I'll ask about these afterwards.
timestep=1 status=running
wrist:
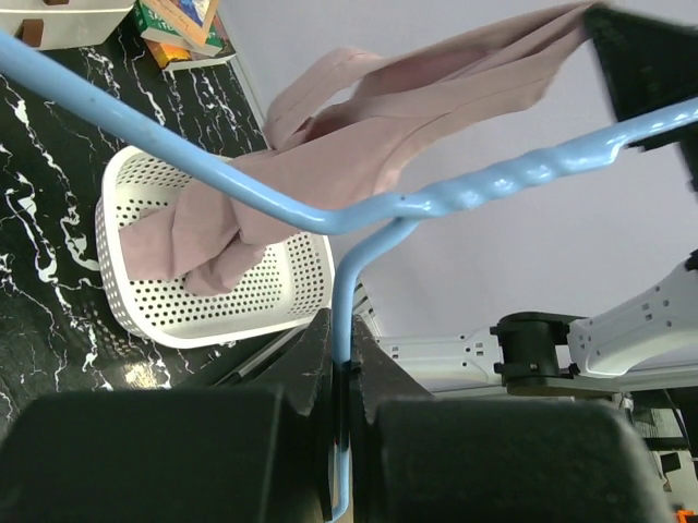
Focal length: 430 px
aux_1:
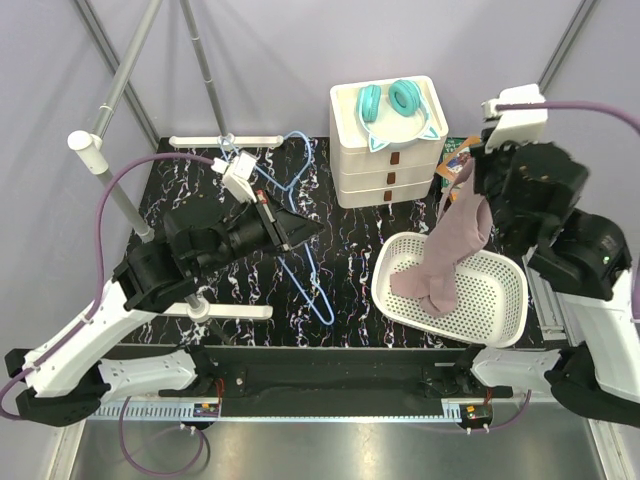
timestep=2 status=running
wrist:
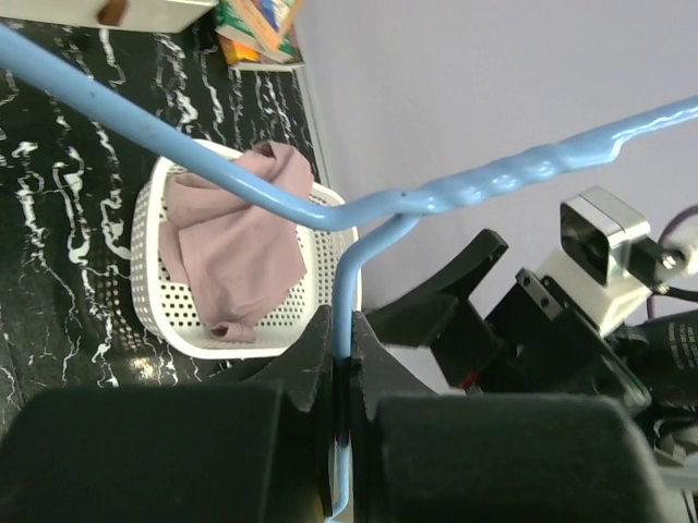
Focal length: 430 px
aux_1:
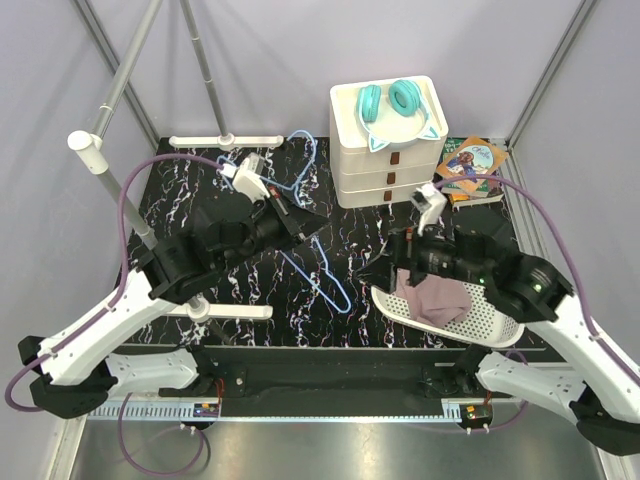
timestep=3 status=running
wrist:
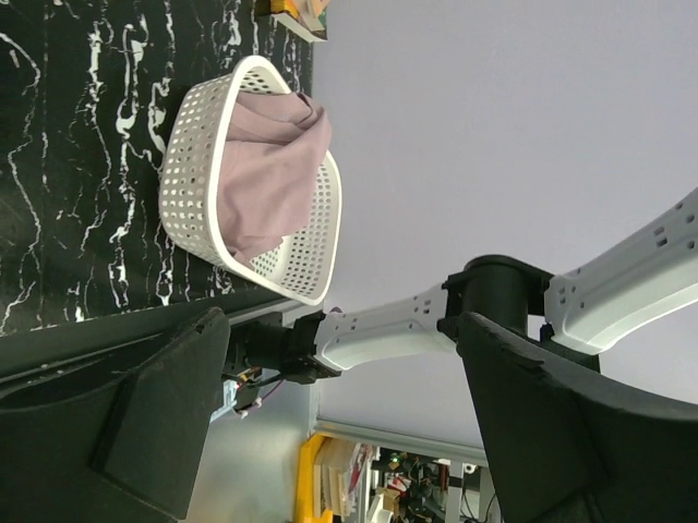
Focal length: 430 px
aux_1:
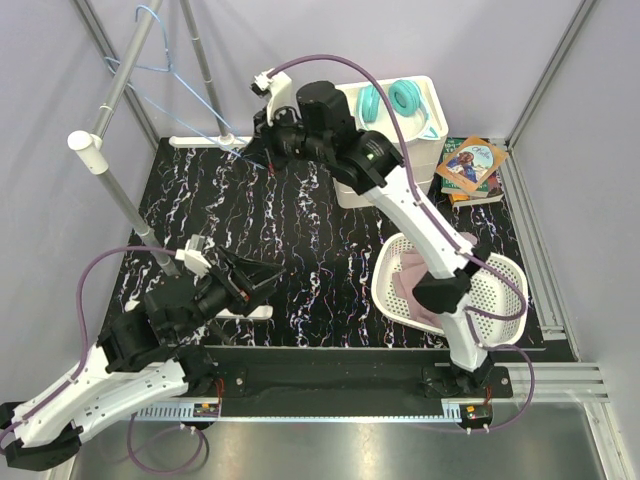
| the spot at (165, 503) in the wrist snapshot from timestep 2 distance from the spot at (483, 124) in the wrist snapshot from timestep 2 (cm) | 75.8 |
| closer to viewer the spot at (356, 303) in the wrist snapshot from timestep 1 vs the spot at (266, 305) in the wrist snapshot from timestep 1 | spot at (266, 305) in the wrist snapshot from timestep 1 |
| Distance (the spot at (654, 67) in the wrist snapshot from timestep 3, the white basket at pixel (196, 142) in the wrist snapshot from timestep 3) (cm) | 76.9 |
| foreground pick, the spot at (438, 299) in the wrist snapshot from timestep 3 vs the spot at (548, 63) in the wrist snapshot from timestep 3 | spot at (438, 299) in the wrist snapshot from timestep 3 |
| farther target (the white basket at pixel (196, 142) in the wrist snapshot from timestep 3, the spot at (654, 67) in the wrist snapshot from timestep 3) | spot at (654, 67) in the wrist snapshot from timestep 3 |
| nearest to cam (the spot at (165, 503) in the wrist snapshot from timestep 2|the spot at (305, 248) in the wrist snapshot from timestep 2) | spot at (165, 503) in the wrist snapshot from timestep 2 |
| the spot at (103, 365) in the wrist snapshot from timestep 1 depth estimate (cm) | 46.5 |
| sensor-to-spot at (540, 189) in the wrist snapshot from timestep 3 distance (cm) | 78.5 |
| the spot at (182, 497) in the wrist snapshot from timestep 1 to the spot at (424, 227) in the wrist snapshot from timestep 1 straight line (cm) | 80.2 |
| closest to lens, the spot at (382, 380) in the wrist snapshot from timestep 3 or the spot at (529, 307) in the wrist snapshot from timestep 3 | spot at (529, 307) in the wrist snapshot from timestep 3 |
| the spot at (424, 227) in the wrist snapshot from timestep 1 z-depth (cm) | 81.4 |
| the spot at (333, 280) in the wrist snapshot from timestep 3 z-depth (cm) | 91.7 |
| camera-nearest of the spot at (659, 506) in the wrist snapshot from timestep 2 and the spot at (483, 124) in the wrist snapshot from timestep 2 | spot at (659, 506) in the wrist snapshot from timestep 2 |
